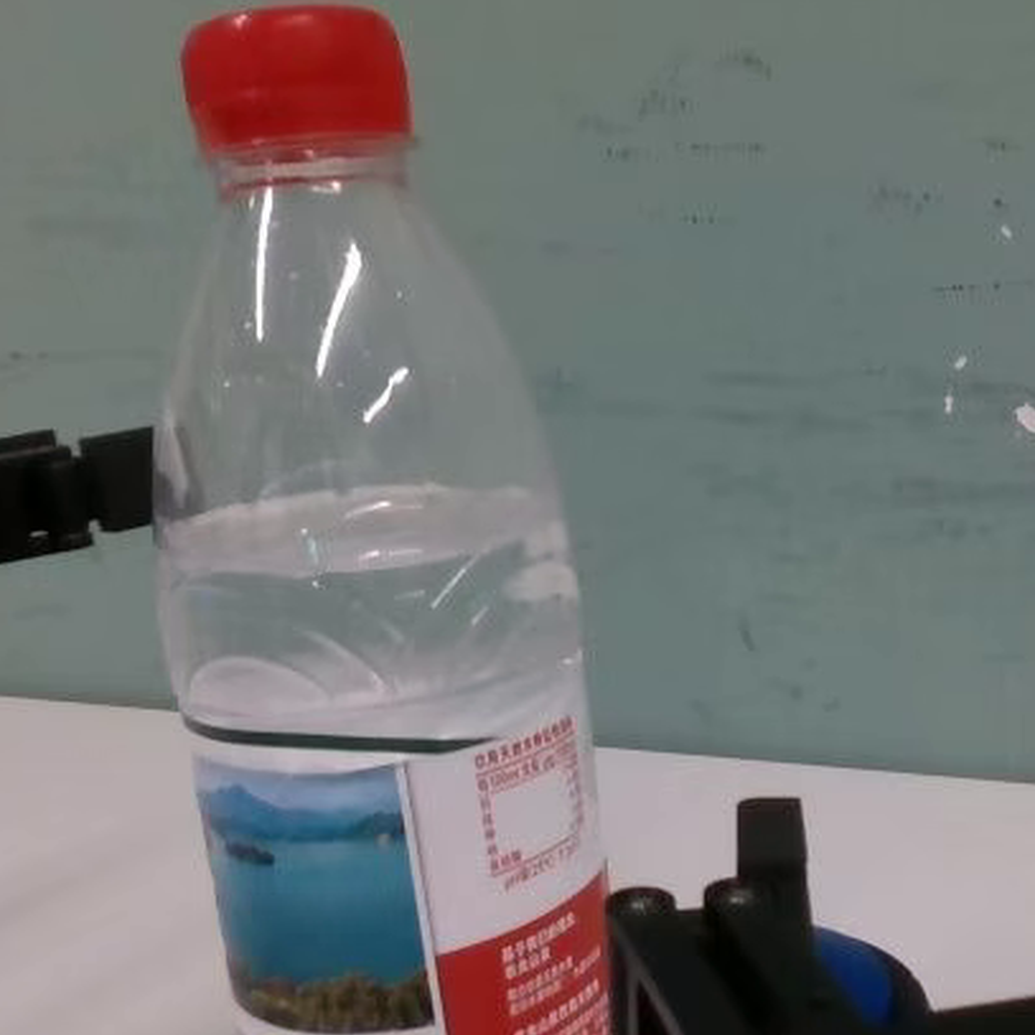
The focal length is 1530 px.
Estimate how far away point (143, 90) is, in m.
0.597
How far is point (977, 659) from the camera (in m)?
0.514
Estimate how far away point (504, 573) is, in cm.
22.8
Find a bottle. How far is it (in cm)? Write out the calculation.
Position in the image: (370, 601)
Endpoints: (165, 637), (576, 589)
Apparent span = √((576 − 165)² + (637 − 589)²) = 414 px
Real span ≈ 6.2 cm
Depth = focal length × real span ÷ apparent span = 1530 × 6.2 ÷ 414 = 22.9 cm
